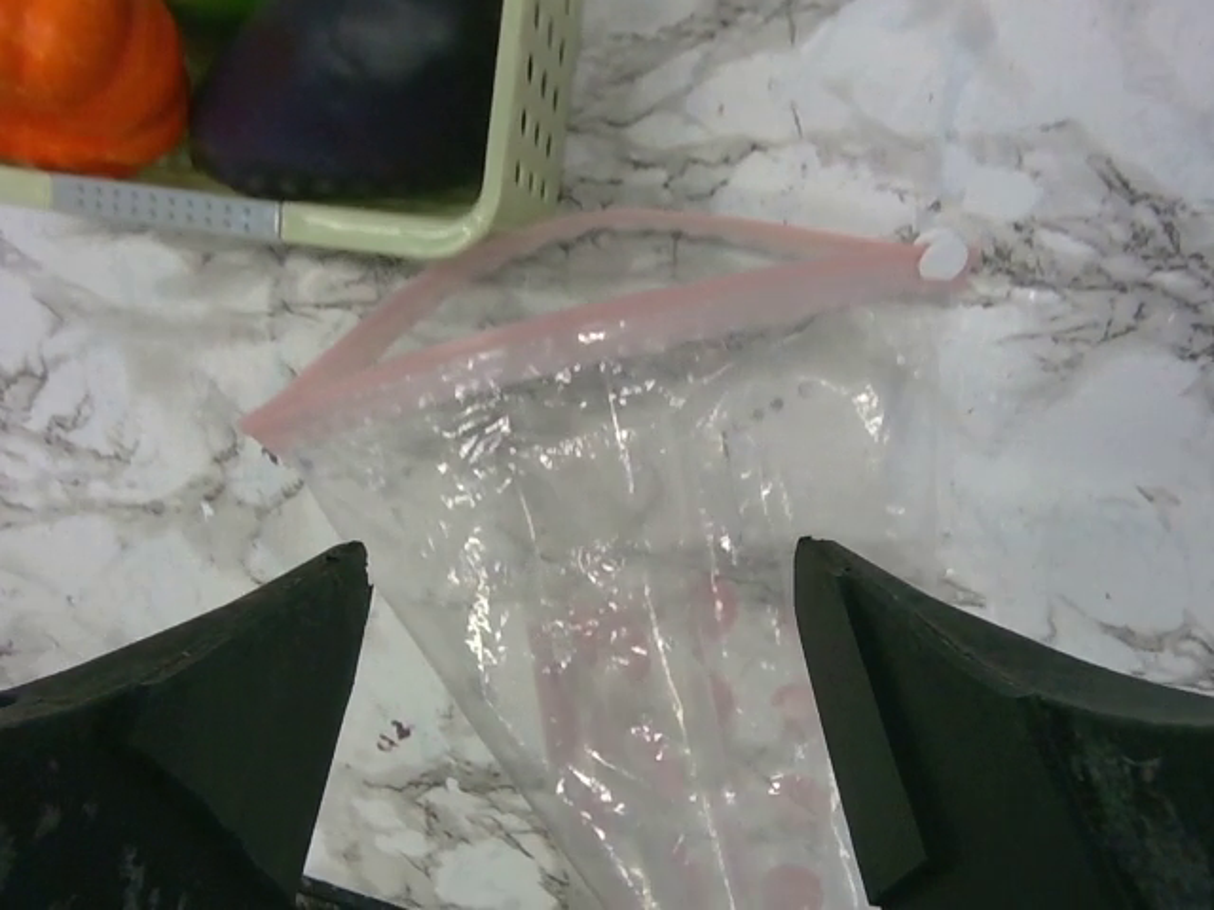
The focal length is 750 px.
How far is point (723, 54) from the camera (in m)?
0.256
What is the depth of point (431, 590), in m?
0.318
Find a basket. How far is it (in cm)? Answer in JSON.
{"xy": [171, 198], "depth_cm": 21.5}
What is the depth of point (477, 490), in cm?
30.5
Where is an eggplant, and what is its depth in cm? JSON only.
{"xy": [334, 99], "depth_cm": 21.4}
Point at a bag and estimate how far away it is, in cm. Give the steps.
Position in the image: (579, 484)
Opposite edges: (563, 848), (609, 213)
Size in the image = √((609 − 563)² + (848 − 213)²) = 637 px
Real size ≈ 26.9 cm
Depth = focal length × real size ÷ size in the image = 750 × 26.9 ÷ 637 = 31.7 cm
